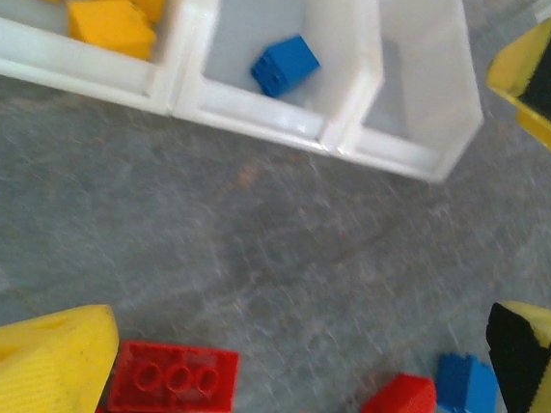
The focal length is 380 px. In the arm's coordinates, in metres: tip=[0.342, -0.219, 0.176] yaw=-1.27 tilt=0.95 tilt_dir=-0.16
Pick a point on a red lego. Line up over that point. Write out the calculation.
Red lego: at (174, 374)
Going straight down, the gripper lands at: (158, 326)
Offset right in the image ≈ 0.008 m
Offset up in the image ≈ -0.025 m
Image right, in the arm's axes = (cos(yaw), sin(yaw)) = (cos(-1.27), sin(-1.27)) = (0.296, -0.955)
Image up, in the arm's axes = (-sin(yaw), cos(yaw)) = (0.955, 0.296)
Move = offset right · image right + offset up · image up = 0.008 · (0.296, -0.955) + (-0.025) · (0.955, 0.296) = (-0.022, -0.015) m
Target = tip + move = (0.342, -0.219) + (-0.022, -0.015) = (0.320, -0.234) m
Length of the move = √((-0.022)² + (-0.015)²) = 0.027 m
Lined up before moving (within 0.02 m)? 0.027 ≥ 0.02, so no
